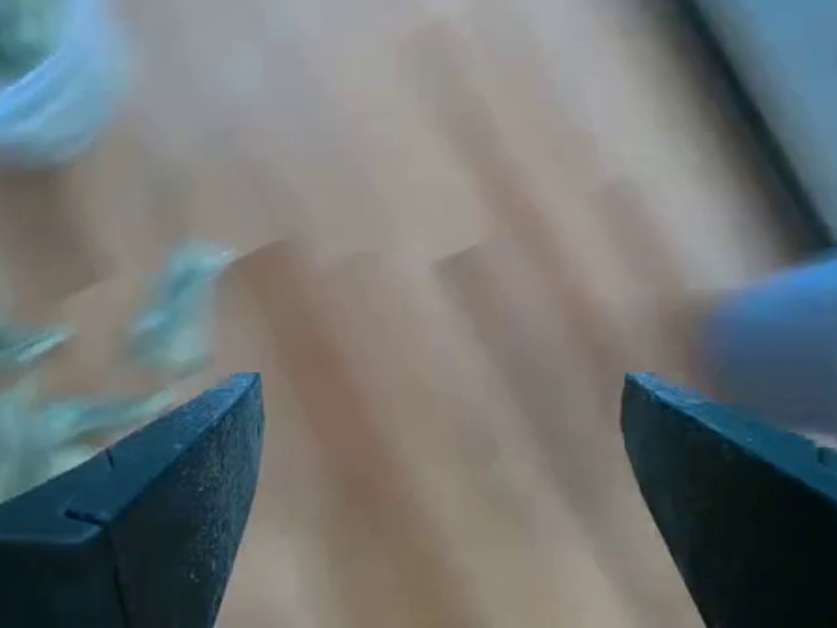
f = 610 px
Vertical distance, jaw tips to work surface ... 0.178m
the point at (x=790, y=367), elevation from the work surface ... 0.061m
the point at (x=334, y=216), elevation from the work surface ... 0.000m
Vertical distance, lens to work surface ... 0.286m
